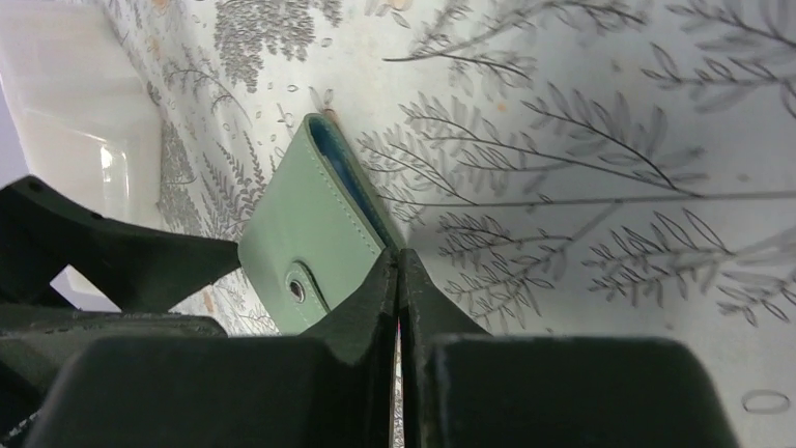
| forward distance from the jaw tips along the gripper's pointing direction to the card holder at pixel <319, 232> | 2 cm. |
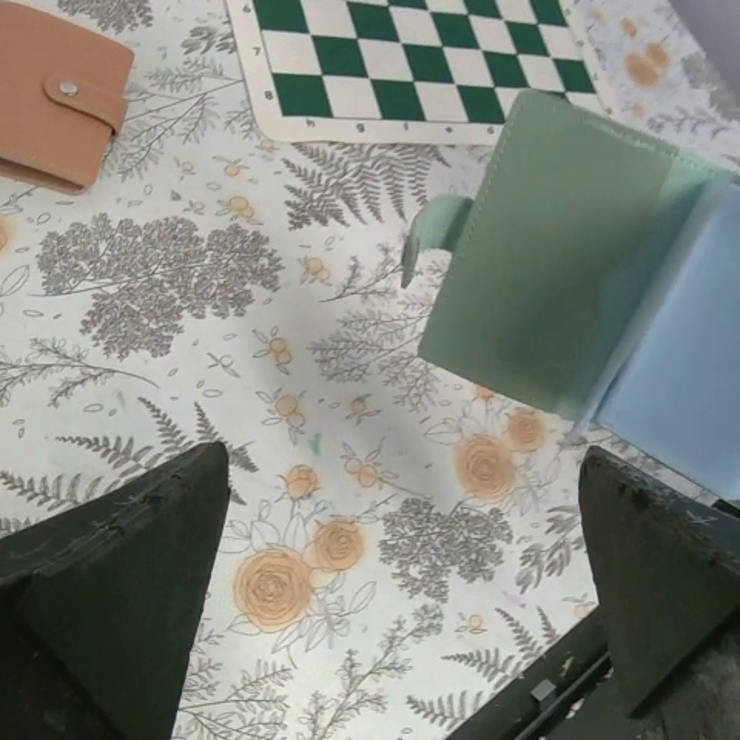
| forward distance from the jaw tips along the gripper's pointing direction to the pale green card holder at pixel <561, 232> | 10 cm. |
